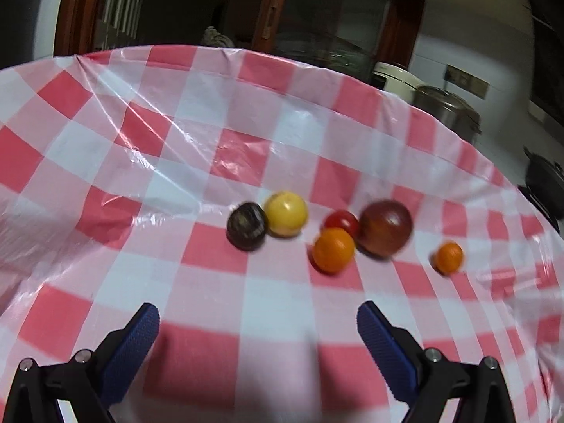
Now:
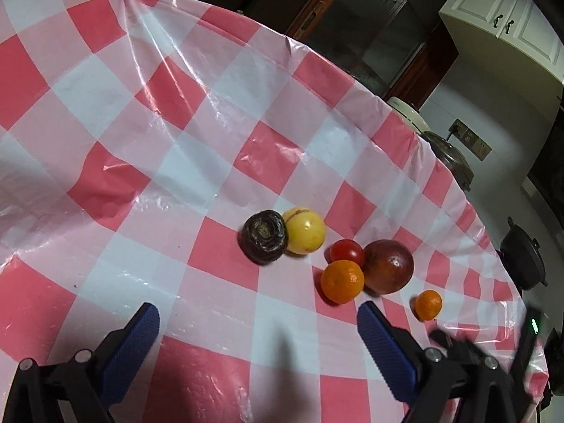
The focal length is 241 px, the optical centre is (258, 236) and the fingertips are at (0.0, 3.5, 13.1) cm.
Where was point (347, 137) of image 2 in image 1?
[308, 115]
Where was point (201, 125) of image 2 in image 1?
[173, 148]
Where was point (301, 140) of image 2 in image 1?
[266, 132]
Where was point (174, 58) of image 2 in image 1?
[136, 101]
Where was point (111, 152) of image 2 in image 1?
[105, 190]
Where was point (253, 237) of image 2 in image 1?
[235, 228]
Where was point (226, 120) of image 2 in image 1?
[193, 137]
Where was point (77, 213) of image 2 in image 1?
[87, 242]
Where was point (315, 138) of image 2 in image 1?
[278, 127]
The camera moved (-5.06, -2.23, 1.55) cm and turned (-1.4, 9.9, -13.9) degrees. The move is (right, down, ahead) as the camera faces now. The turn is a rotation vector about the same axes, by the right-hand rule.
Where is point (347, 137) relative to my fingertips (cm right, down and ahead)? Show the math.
Same point in image 1: (308, 115)
Lens distortion: large, but it mostly cancels out here
With the camera's turn undone = (308, 115) rotated by (1.4, -9.9, 13.9) degrees = (294, 122)
Parallax in x = 294 - 347 = -53 px
Pixels from centre = 294 - 258 = 36 px
Depth = (focal length * move right - pixels from centre * move ahead) / parallax = (241 * (-5.06) - 36 * 1.55) / (-53) = (-1219.46 - 55.8) / (-53) = -1275.26 / (-53) = 24.1 cm
Right of the camera ≈ 10.0 cm
Down from the camera ≈ -11.2 cm
Offset = (right, down, depth) - fingertips = (10.0, -11.2, 24.1) - (0.0, 3.5, 13.1) = (10.0, -14.7, 11.0) cm
If I closed now, would that point be between the fingertips? no
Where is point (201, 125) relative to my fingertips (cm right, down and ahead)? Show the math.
Same point in image 1: (173, 148)
Lens distortion: large, but it mostly cancels out here
With the camera's turn undone = (173, 148) rotated by (1.4, -9.9, 13.9) degrees = (149, 110)
Parallax in x = 149 - 201 = -52 px
Pixels from centre = 149 - 258 = -109 px
Depth = (focal length * move right - pixels from centre * move ahead) / parallax = (241 * (-5.06) - (-109) * 1.55) / (-52) = (-1219.46 - (-168.95)) / (-52) = -1050.51 / (-52) = 20.2 cm
Right of the camera ≈ -5.3 cm
Down from the camera ≈ -10.3 cm
Offset = (right, down, depth) - fingertips = (-5.3, -10.3, 20.2) - (0.0, 3.5, 13.1) = (-5.3, -13.8, 7.1) cm
If I closed now, would that point be between the fingertips? no
